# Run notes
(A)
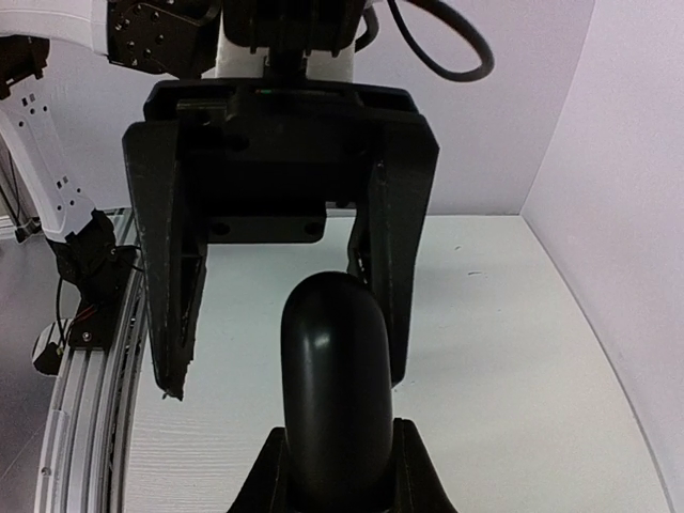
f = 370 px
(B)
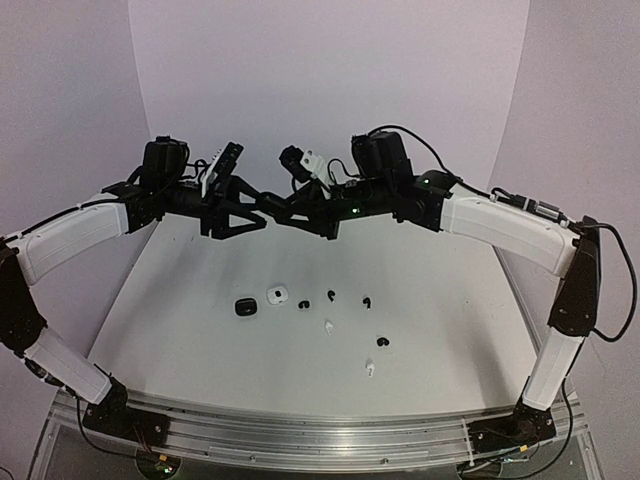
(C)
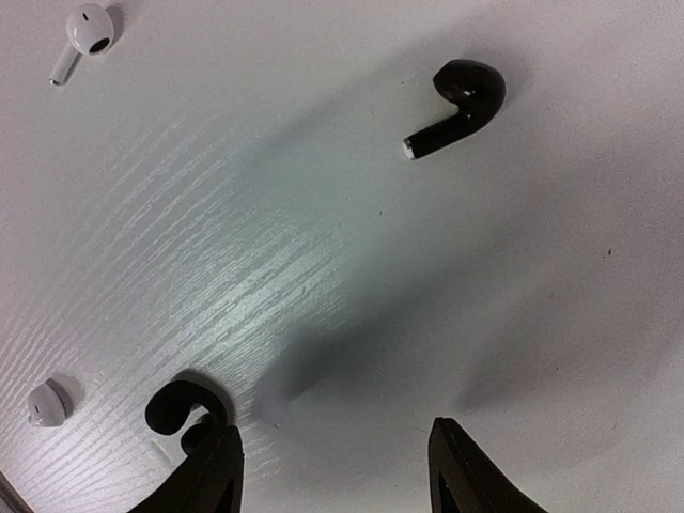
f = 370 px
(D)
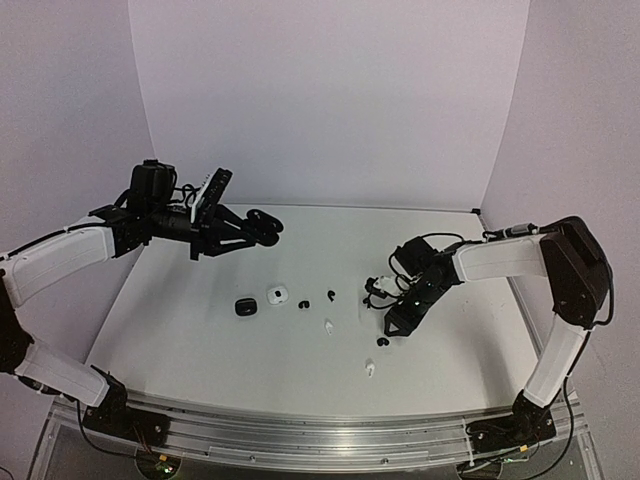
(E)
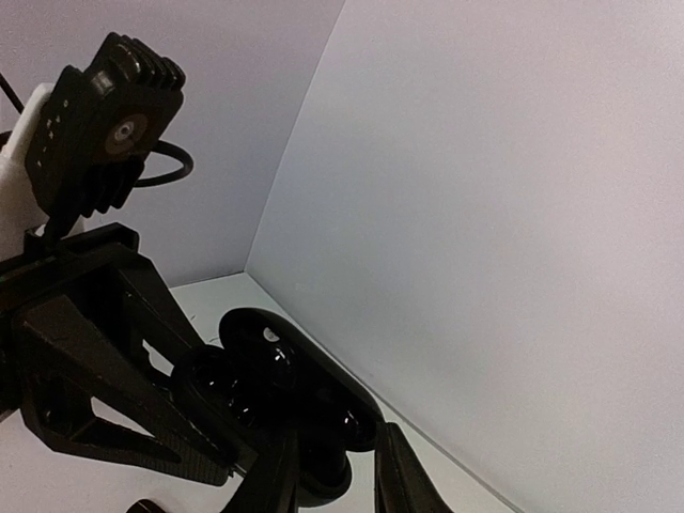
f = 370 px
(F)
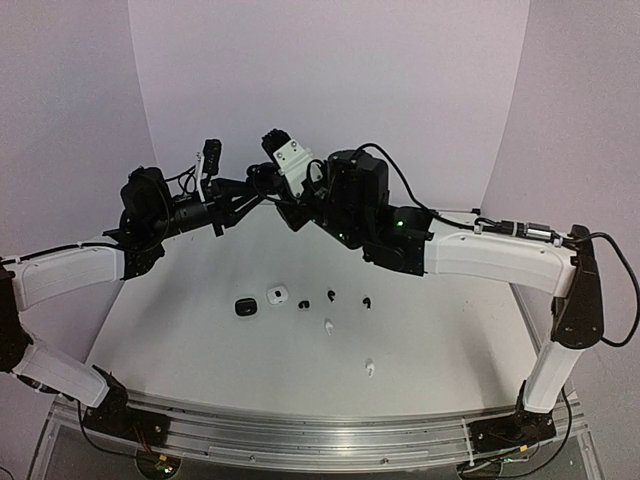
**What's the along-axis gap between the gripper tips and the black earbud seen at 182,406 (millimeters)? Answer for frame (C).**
10 millimeters

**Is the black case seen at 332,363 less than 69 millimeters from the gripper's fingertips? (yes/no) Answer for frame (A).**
Yes

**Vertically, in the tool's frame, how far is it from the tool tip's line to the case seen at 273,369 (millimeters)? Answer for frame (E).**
Up by 7 millimeters

